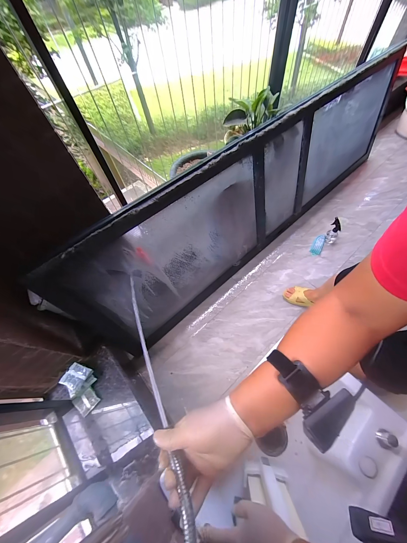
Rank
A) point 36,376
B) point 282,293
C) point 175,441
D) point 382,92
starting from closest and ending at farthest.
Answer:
point 175,441, point 36,376, point 282,293, point 382,92

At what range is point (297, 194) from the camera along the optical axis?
3.982 ft

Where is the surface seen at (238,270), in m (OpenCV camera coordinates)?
(0.218, -0.007, 1.204)

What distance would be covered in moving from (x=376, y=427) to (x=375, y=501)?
14.6cm

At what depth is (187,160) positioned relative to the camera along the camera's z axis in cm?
97.8

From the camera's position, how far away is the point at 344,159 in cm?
132.6

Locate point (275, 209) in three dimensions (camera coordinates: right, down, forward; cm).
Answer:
(42.0, -35.7, 116.5)

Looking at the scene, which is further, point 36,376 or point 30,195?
point 36,376

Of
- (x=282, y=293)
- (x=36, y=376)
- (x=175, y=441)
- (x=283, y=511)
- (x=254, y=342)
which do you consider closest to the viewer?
(x=175, y=441)

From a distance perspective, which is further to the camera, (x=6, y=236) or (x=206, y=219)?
(x=206, y=219)

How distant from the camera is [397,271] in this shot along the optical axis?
192 mm

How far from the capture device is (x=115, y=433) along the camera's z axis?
2.141 ft

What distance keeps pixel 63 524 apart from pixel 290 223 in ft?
4.715

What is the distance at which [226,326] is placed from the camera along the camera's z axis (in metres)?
1.059

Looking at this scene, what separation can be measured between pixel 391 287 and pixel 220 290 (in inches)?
38.34

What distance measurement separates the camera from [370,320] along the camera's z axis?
244mm

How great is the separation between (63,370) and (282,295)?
40.47 inches

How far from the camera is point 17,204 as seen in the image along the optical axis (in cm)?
55.0

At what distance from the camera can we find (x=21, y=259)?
24.12 inches

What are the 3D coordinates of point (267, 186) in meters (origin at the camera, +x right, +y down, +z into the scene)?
(0.336, -0.435, 1.040)

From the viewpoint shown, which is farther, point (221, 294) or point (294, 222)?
point (294, 222)

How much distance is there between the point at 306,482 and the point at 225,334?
0.581m

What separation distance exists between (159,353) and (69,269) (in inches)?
23.33
